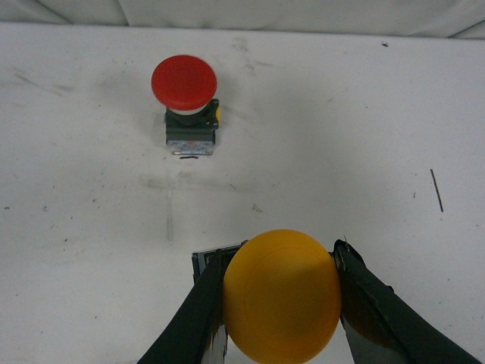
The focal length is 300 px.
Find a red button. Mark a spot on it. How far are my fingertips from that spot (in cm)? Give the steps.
Where the fingertips would meet: pixel (266, 253), depth ≈ 10.0 cm
Red button: pixel (184, 83), depth ≈ 17.7 cm
Ahead = object depth − fingertip depth = 17.7 − 10.0 = 7.7 cm
Right of the fingertips ≈ -4.2 cm
Down from the fingertips ≈ -8.3 cm
Distance = √(ahead² + right² + down²) = √(7.7² + (-4.2)² + (-8.3)²) = 12.1 cm
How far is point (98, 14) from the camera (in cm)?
25.8
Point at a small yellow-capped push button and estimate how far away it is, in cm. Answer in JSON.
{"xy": [282, 286], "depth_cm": 8.2}
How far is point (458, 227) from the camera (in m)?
0.24
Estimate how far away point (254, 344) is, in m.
0.08
